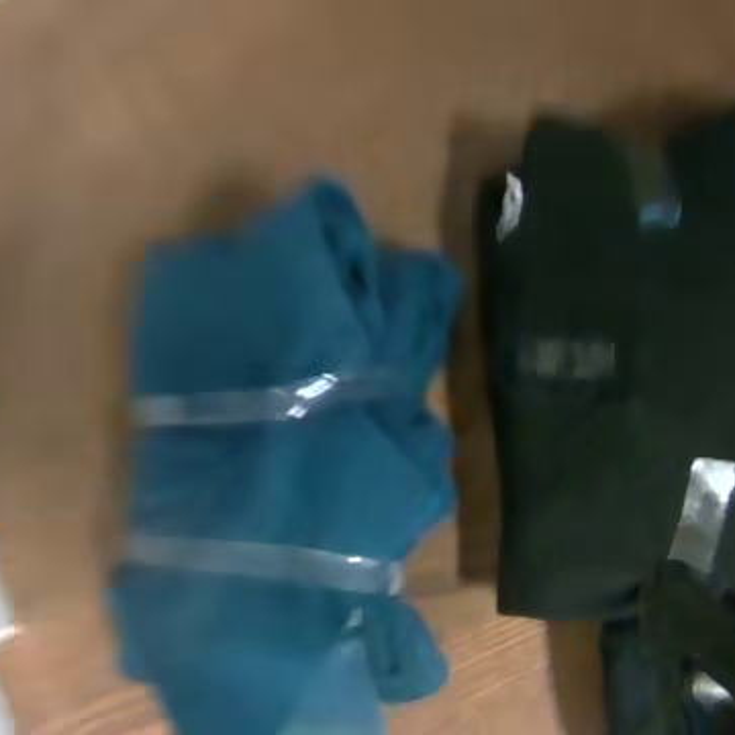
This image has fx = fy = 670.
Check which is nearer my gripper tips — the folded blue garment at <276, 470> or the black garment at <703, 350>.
The folded blue garment.
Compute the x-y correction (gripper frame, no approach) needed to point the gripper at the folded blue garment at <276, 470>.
Right: 0.2 cm; down: 6.4 cm.
